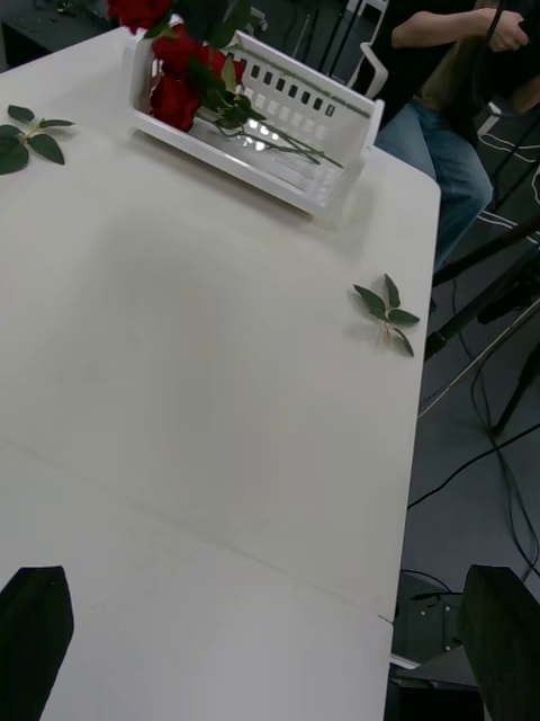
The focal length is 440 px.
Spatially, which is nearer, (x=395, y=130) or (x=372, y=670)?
(x=372, y=670)

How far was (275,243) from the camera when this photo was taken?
0.633 m

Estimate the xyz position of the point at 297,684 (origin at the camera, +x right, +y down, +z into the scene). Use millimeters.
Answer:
(23, 247, 333)

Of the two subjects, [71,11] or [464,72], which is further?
[71,11]

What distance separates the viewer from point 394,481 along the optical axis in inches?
18.47

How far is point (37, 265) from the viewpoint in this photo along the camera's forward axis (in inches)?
18.65

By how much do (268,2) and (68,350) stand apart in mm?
3680

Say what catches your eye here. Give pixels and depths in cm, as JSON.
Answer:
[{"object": "white table", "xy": [203, 372], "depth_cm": 46.7}]

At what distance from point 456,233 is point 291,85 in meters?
0.948

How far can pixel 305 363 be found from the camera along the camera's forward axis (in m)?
0.523

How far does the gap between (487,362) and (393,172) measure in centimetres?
124.7

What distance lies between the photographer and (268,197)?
69.7 centimetres

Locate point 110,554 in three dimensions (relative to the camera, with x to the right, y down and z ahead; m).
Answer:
(-0.122, 0.151, 0.340)

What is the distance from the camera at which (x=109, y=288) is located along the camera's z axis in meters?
0.488

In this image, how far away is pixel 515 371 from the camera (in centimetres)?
190.3

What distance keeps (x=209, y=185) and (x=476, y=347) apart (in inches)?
63.32

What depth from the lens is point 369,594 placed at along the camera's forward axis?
391mm

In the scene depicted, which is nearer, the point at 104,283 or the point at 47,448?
the point at 47,448
